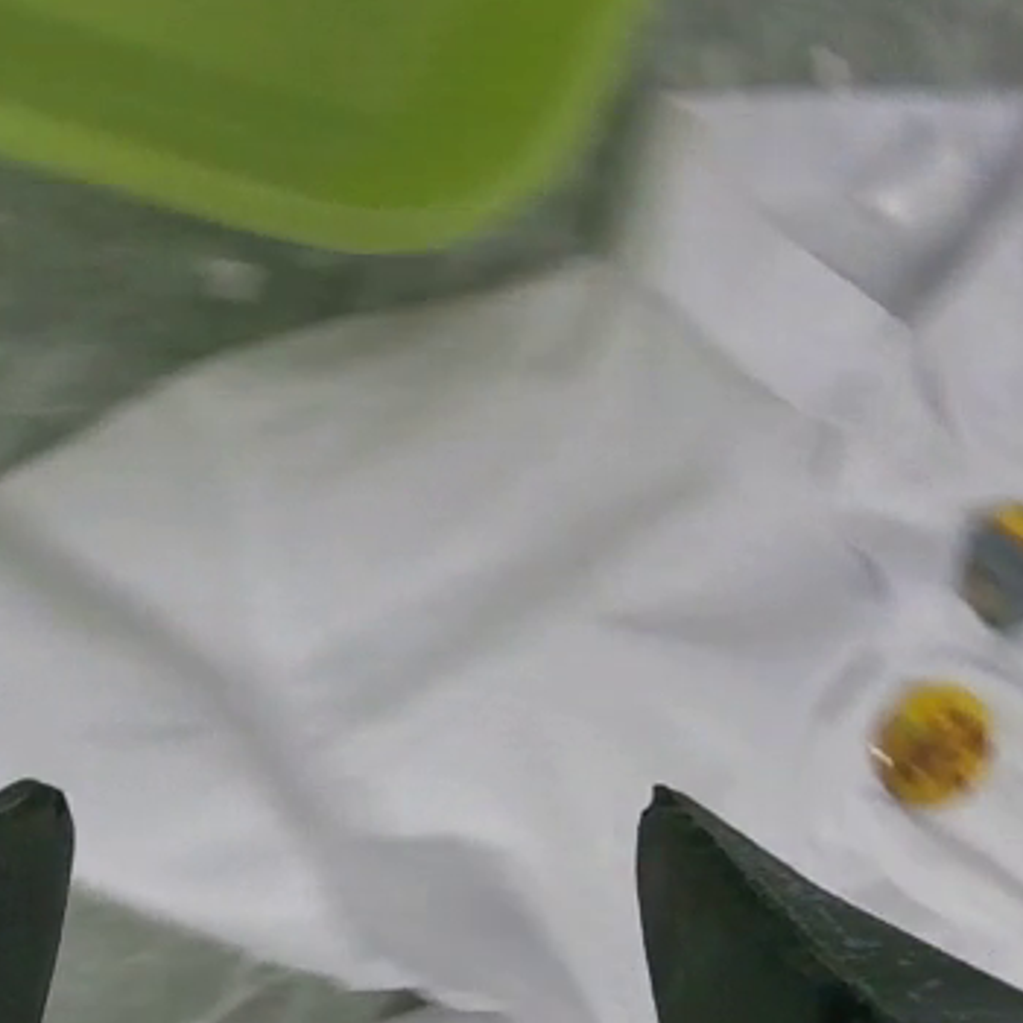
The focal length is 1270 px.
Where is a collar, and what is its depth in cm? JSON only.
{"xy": [863, 226], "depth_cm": 40.6}
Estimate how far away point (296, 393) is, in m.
0.35
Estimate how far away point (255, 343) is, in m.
0.35
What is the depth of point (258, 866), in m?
0.36
